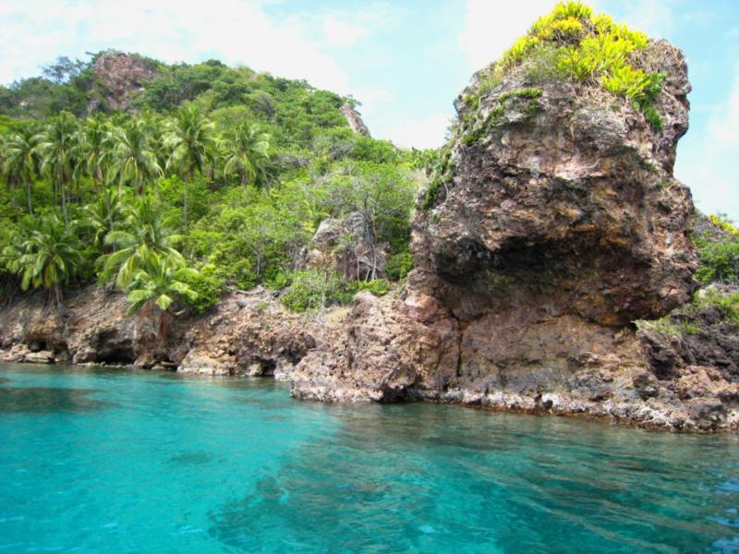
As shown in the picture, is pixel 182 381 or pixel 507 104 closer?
pixel 507 104

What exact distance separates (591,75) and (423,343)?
960cm

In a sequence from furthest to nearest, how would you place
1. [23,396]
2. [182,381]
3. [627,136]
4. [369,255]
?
[369,255] > [182,381] > [23,396] > [627,136]

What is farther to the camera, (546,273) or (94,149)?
(94,149)

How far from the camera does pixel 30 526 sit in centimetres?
664

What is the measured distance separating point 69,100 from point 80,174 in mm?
25319

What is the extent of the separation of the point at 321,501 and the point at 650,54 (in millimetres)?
15976

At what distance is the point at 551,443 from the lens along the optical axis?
37.8 feet

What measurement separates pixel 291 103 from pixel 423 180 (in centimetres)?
3527

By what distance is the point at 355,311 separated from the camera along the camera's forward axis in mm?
19625

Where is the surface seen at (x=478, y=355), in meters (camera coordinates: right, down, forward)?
(3.76, 2.71, 18.31)

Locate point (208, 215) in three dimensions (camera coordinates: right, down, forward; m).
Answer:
(-12.27, -4.68, 40.59)

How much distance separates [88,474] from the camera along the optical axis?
350 inches

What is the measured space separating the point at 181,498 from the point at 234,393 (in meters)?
12.0

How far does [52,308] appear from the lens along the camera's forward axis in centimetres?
3497

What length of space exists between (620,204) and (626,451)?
7069mm

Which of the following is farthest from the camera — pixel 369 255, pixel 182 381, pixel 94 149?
pixel 94 149

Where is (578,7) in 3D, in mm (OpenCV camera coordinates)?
(6625, -8527, 16891)

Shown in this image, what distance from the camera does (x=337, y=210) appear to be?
3059 centimetres

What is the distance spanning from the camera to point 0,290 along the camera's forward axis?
37094 mm

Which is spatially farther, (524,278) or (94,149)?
(94,149)

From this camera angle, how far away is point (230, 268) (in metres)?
32.0

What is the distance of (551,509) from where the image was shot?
752 centimetres
